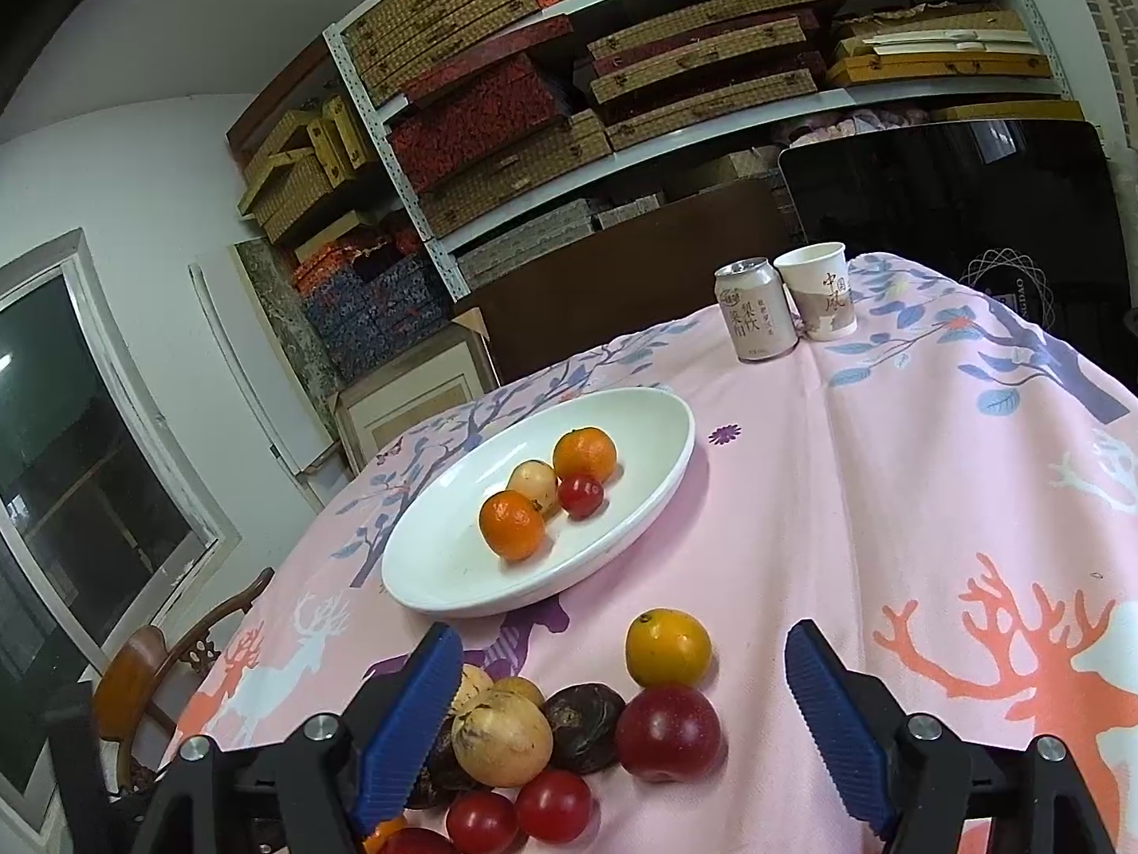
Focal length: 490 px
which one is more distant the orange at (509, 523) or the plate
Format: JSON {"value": "plate"}
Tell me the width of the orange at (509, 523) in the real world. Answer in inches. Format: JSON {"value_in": 1.5}
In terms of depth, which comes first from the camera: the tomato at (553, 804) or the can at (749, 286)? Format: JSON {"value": "tomato"}
